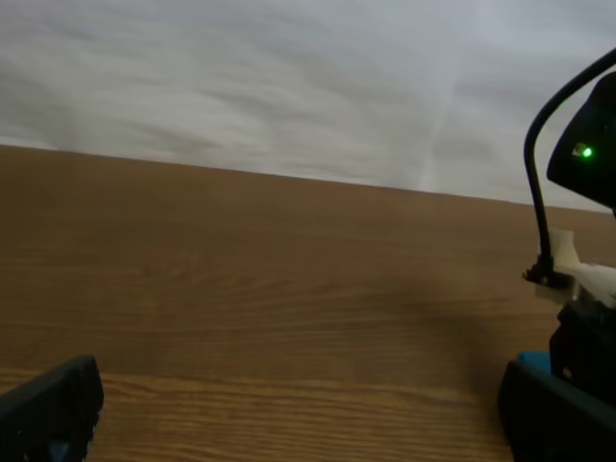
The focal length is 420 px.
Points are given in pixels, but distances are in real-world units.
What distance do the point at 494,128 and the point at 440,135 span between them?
3.19 inches

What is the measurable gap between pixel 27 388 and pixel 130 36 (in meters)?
0.554

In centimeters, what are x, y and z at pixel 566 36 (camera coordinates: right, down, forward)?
(34.8, -26.2, 56.8)

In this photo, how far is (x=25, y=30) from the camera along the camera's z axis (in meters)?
0.506

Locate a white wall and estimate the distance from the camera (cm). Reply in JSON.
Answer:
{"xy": [214, 77], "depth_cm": 55.8}

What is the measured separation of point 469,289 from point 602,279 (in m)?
0.172

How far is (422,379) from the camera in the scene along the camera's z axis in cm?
33.1

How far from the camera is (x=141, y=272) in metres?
0.384

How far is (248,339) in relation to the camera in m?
0.335

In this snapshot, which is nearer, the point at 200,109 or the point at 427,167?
the point at 200,109

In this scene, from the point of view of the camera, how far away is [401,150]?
0.634 meters

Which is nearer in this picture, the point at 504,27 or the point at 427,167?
the point at 504,27

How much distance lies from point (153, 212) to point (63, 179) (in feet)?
0.461

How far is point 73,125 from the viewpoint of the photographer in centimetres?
57.3

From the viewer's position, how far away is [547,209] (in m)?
0.682

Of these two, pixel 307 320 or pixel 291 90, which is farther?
pixel 291 90

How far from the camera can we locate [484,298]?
1.444 ft

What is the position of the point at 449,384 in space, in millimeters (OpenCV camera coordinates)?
(112, 121, 330)
